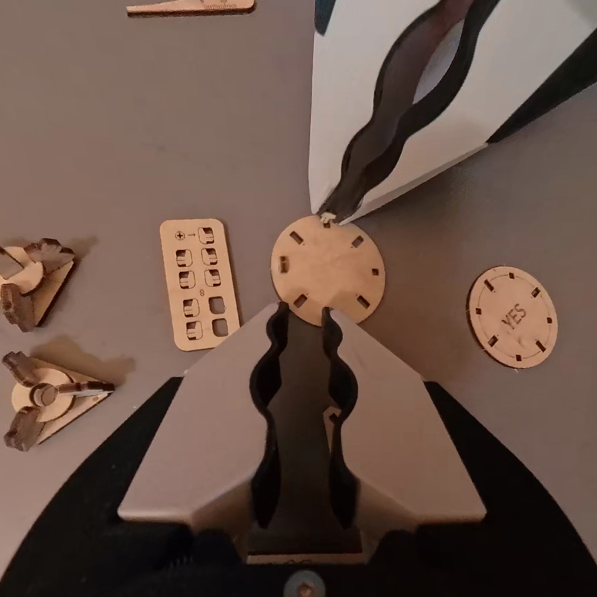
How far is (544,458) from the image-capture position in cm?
15.8

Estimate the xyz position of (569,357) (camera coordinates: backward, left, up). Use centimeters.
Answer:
(-18.0, -14.2, -3.2)

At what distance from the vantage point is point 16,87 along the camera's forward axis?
0.520ft

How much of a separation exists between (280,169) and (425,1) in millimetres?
86

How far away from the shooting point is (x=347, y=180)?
17.5 cm

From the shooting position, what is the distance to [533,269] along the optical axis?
7.57 inches

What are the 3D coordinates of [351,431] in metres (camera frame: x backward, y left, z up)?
(-0.077, -0.012, -0.030)

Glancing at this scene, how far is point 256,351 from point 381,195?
0.078 metres

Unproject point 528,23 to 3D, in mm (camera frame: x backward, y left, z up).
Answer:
(-100, -59, 68)

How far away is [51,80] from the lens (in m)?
0.163

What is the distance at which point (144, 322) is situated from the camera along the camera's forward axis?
140mm

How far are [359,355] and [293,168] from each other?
10.7cm

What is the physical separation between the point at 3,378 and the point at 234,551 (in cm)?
11.4

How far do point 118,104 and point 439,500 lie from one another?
0.186 meters

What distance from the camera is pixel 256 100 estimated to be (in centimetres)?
18.4

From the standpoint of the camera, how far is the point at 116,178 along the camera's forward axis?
0.156 meters

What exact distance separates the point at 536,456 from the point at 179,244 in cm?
18.7

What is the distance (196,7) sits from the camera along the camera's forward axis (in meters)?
0.189
